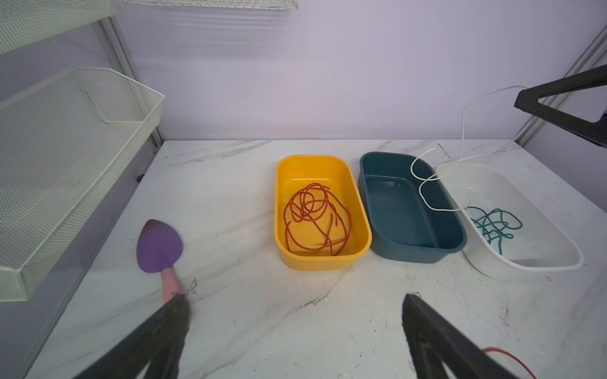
<question>How far should the hand move laterally to line up with the purple spatula at (159,243)?
Options: right: 249 millimetres | left: 249 millimetres</question>
<answer>left: 249 millimetres</answer>
<question>The blue tray at (418,234), left of the hand or right of it?
Options: right | left</question>
<answer>right</answer>
<question>Which direction, left or right, aligns the end effector with the pink handle at (169,280)?
Options: left | right</question>
<answer>left</answer>
<question>Could you work out how far sideways the hand has to go to line up with the yellow tray at (300,170)? Roughly is fine.</question>
<answer>Right: 11 millimetres.</answer>
